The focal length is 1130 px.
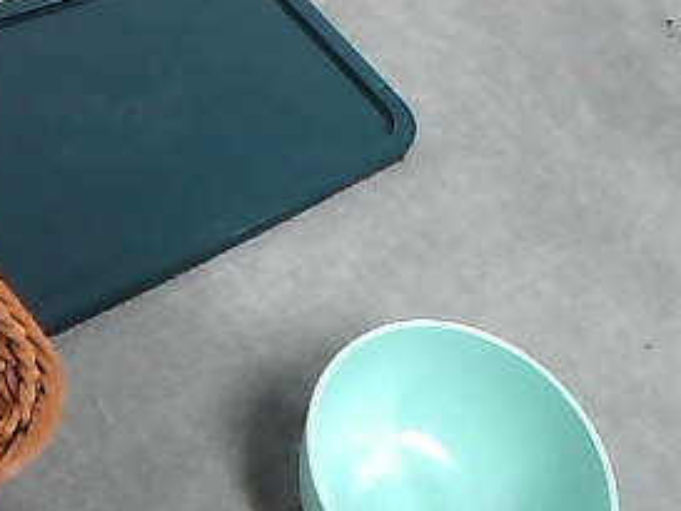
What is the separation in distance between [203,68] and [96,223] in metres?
0.115

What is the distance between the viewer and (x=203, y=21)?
571 millimetres

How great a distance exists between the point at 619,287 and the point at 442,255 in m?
0.096

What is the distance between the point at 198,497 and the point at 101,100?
195mm

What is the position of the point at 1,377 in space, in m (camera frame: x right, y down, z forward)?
(-0.109, 0.039, 0.362)

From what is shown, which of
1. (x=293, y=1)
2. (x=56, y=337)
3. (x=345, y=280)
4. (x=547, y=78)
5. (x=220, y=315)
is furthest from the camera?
(x=547, y=78)

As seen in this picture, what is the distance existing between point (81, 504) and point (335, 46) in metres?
0.286

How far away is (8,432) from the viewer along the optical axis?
0.343 metres

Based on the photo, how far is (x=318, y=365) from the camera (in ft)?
1.565

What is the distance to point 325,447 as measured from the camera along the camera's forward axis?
16.93 inches

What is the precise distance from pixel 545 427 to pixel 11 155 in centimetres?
24.9

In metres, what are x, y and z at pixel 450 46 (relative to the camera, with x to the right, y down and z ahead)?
(0.061, -0.117, 0.634)

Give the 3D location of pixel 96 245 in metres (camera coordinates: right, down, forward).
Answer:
(-0.102, -0.004, 0.467)

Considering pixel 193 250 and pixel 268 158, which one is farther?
pixel 268 158

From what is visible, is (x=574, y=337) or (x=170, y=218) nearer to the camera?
(x=170, y=218)

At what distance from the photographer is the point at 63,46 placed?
0.528 m

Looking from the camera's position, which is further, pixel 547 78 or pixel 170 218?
pixel 547 78

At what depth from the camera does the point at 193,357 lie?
45.6cm

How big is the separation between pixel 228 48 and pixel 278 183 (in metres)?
0.086

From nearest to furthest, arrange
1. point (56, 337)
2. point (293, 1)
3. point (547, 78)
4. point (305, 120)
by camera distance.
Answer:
1. point (56, 337)
2. point (305, 120)
3. point (293, 1)
4. point (547, 78)

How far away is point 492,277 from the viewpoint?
1.776 ft

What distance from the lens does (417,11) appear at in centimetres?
64.2

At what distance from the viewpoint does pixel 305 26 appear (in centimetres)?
59.4
